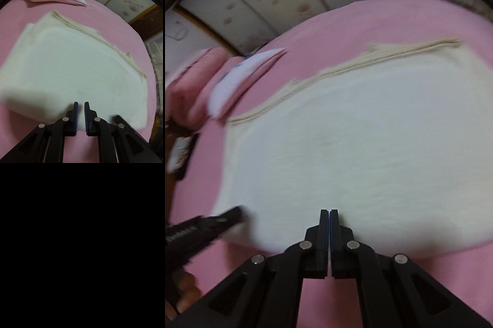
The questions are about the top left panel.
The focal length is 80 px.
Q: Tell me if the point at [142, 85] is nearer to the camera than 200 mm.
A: no
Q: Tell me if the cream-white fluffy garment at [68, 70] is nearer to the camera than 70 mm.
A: no
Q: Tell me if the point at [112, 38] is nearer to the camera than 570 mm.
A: yes
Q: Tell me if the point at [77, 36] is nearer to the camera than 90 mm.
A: no
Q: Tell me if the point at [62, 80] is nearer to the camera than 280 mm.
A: yes
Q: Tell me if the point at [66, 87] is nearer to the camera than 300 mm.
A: yes
